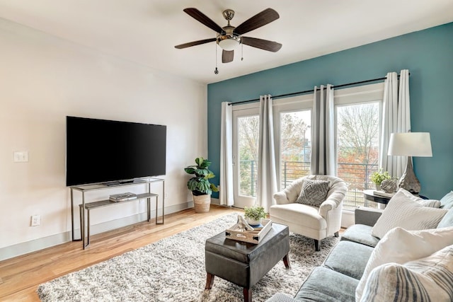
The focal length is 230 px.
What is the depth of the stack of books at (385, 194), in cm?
272.7
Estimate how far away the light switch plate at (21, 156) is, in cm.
277.9
